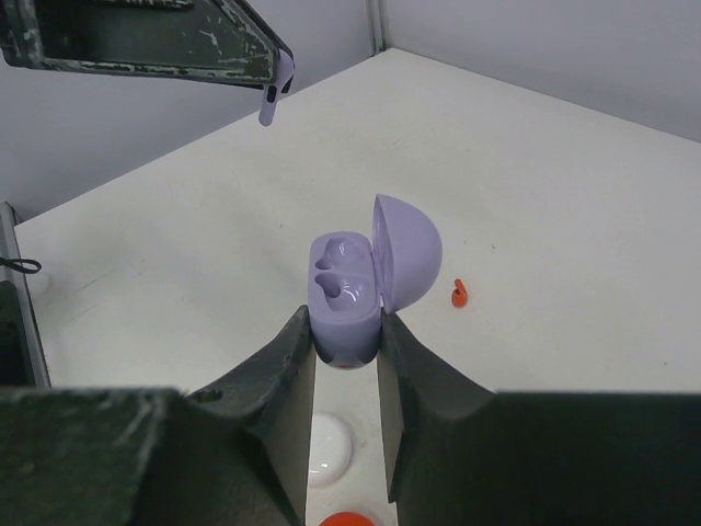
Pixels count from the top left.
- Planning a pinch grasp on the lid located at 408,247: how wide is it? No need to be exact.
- approx. 2 cm
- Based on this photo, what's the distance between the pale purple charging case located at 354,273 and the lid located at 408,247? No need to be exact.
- approx. 2 cm
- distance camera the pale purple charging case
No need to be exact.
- approx. 13 cm
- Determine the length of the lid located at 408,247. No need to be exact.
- approx. 3 cm
